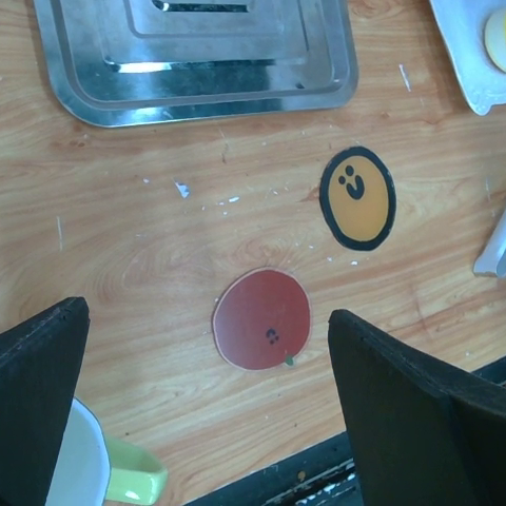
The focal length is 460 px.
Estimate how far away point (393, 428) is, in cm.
9.5
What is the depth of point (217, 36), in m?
0.353
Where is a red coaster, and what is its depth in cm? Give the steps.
Position in the image: (261, 313)
Edge pixels: (261, 269), (261, 369)
Span in the image = 369 - 269 = 100 px
Real span ≈ 7.9 cm
Depth = focal length × real span / span in the image = 460 × 7.9 / 100 = 36.3 cm
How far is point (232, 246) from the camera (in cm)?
35.3
